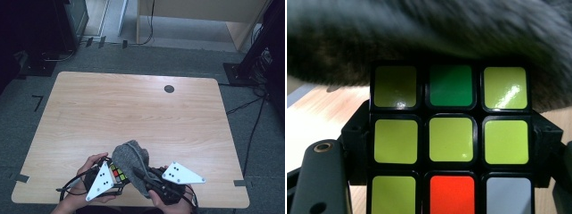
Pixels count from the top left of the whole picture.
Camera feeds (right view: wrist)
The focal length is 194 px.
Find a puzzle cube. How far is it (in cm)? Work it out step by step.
Pixel: (451, 137)
Edges: (369, 137), (530, 137)
Span in pixels = 530 - 369 = 161 px
Real span ≈ 6.1 cm
Depth = focal length · real span / span in pixels = 194 · 6.1 / 161 = 7.4 cm
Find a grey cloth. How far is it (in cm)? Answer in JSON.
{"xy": [482, 30], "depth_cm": 7.3}
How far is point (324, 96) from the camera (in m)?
0.480
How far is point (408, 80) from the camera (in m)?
0.077
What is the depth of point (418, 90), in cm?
7.6
